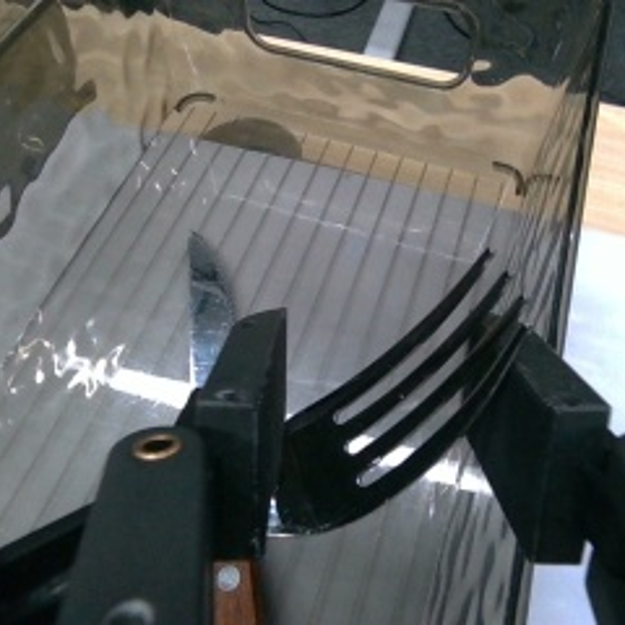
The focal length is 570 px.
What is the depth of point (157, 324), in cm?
19.3
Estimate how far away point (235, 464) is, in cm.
7.4
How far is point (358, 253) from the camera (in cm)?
20.7
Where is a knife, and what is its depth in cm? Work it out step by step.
Position in the image: (212, 292)
Edge pixels: (192, 308), (234, 307)
Size in the image = √((234 - 192)² + (308 - 307)²) = 42 px
Actual size ≈ 1.4 cm
Depth = focal length · actual size / size in the image = 570 · 1.4 / 42 = 19.0 cm
